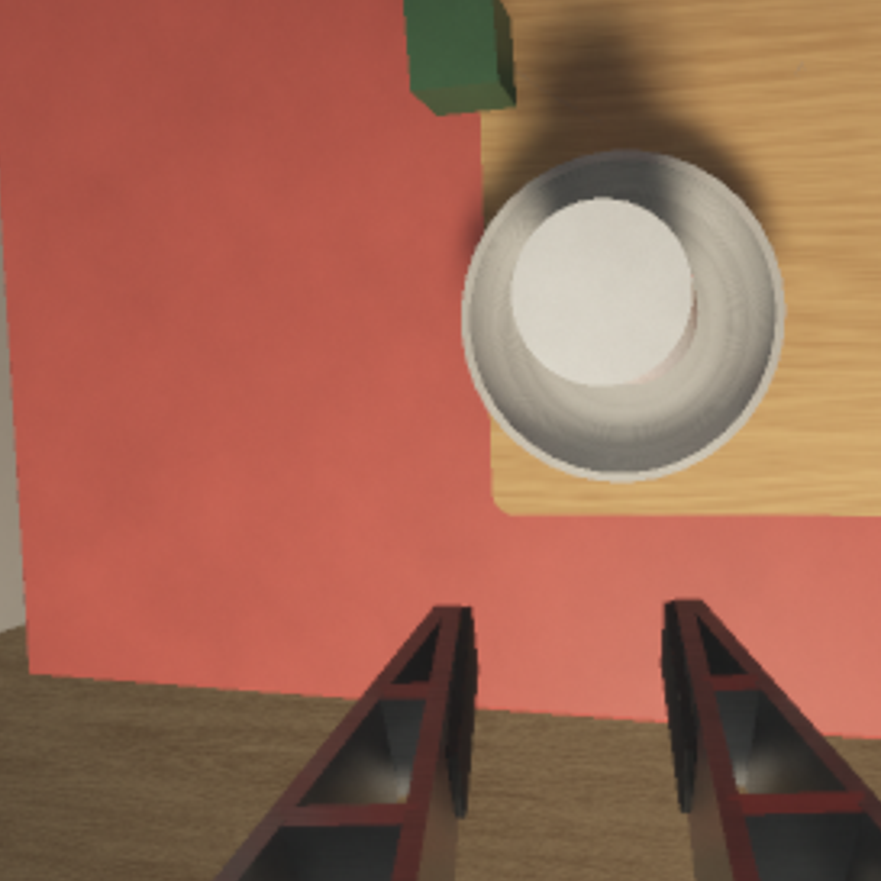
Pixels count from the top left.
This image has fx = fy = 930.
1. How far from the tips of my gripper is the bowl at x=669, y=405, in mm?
218 millimetres
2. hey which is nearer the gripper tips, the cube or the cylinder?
The cylinder
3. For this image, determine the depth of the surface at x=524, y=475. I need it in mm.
351 millimetres
